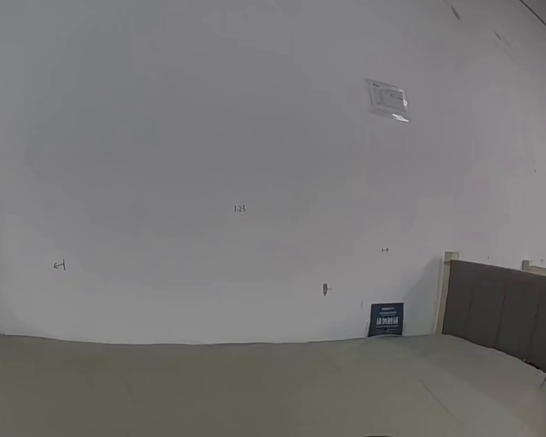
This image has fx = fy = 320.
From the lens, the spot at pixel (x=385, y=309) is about 126.9cm away.
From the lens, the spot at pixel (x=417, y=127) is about 137.7cm away.
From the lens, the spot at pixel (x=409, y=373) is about 80.8cm away.
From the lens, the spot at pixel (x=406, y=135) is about 135.1cm away.
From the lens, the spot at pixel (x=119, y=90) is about 100.2cm away.
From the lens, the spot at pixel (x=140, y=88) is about 102.4cm away.
